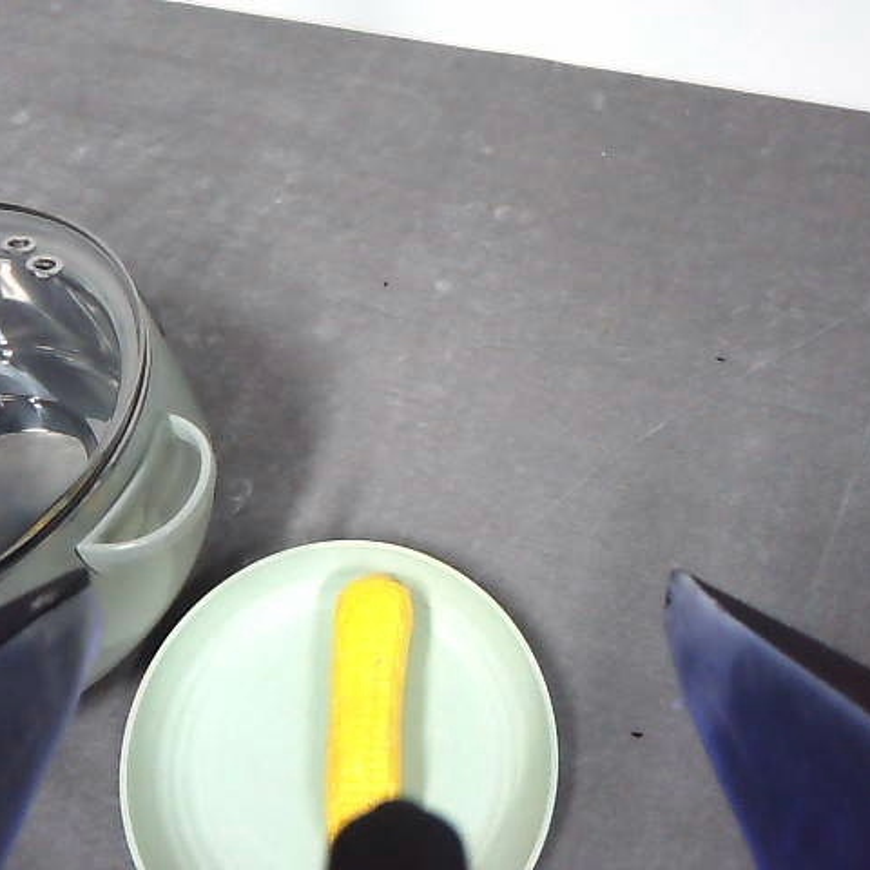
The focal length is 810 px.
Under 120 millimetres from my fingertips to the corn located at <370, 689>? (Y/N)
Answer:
N
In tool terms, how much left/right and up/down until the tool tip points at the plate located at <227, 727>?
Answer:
Needs 76 millimetres to the left and 207 millimetres down to point at the plate located at <227, 727>.
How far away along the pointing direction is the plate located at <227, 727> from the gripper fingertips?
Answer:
The plate located at <227, 727>: 205 millimetres.
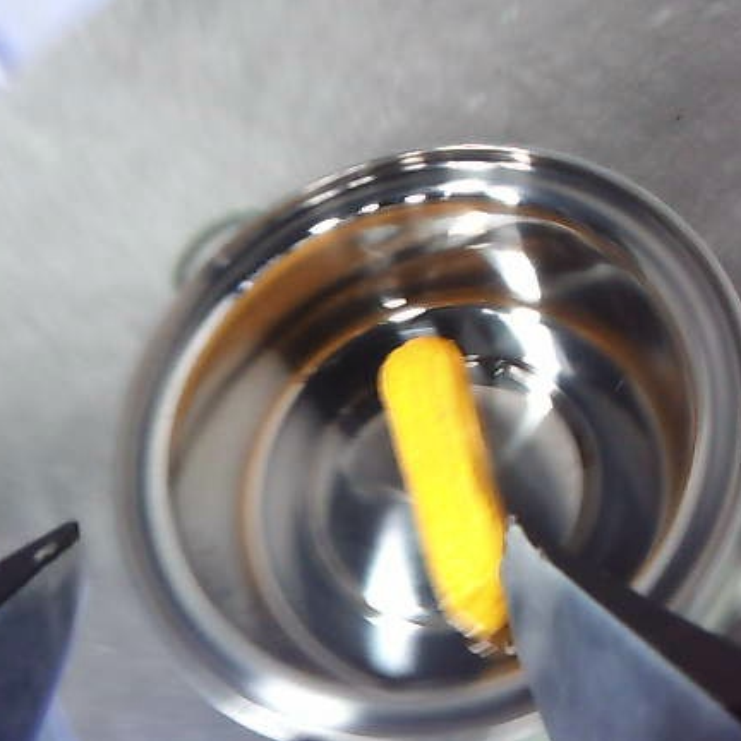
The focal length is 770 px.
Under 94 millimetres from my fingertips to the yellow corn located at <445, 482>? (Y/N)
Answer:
N
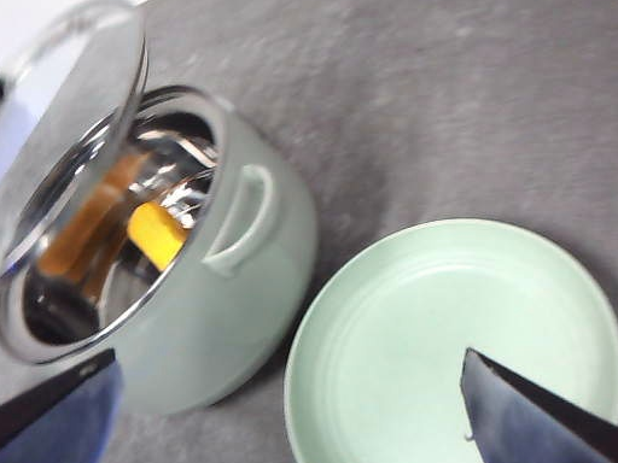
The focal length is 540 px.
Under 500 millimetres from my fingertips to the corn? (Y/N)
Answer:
Y
